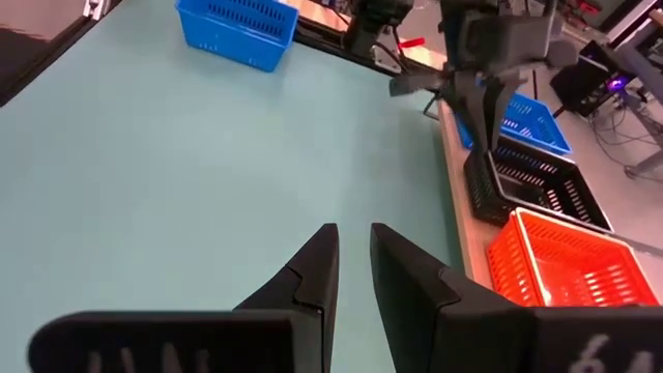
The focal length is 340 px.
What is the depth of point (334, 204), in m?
0.394
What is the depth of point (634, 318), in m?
0.036
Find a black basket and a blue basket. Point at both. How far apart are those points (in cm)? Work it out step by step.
Black basket: pixel (519, 176), depth: about 45.4 cm
Blue basket: pixel (254, 37), depth: about 44.5 cm
Gap across the image: about 40.1 cm
Depth gap = 45.4 - 44.5 = 0.9 cm
Total distance = sqrt(gap across the image^2 + depth gap^2) = sqrt(40.1^2 + 0.9^2) = 40.1 cm
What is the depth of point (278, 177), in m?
0.388
